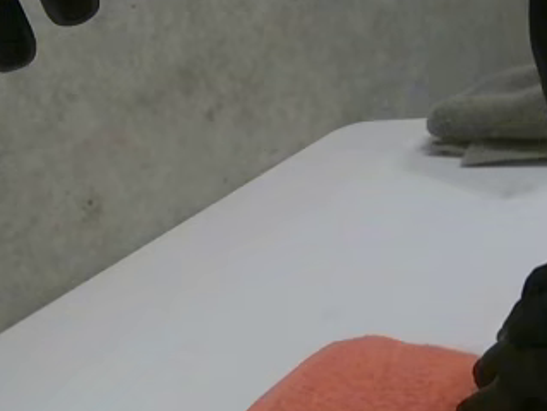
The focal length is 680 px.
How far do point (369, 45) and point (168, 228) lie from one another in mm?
467

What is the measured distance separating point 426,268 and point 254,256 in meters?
0.19

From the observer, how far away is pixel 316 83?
0.99m

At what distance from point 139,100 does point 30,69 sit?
13.6 centimetres

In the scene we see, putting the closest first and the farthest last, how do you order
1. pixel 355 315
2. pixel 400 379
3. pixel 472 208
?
pixel 400 379 → pixel 355 315 → pixel 472 208

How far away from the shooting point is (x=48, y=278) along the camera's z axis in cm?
72.9

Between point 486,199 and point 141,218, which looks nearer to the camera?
point 486,199

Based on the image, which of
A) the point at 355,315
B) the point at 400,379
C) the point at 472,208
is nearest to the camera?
the point at 400,379

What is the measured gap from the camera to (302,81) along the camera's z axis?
97.6cm

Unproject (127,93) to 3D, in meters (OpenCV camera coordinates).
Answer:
(-0.170, -0.131, 0.784)

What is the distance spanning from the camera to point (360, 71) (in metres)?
1.06

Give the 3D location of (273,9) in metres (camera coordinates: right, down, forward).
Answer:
(0.000, -0.271, 0.930)

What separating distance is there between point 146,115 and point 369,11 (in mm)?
452

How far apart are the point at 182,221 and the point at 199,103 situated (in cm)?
15.2

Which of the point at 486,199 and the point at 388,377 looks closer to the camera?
the point at 388,377

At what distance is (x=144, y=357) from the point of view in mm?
543

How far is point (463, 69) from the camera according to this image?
1262 millimetres

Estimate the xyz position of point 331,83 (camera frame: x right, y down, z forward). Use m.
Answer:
(0.087, -0.185, 1.018)

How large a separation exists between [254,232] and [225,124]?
210mm

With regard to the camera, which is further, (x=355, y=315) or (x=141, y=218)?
(x=141, y=218)

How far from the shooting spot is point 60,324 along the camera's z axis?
66.2 cm

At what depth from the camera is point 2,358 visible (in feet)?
2.08

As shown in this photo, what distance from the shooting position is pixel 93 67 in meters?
0.75
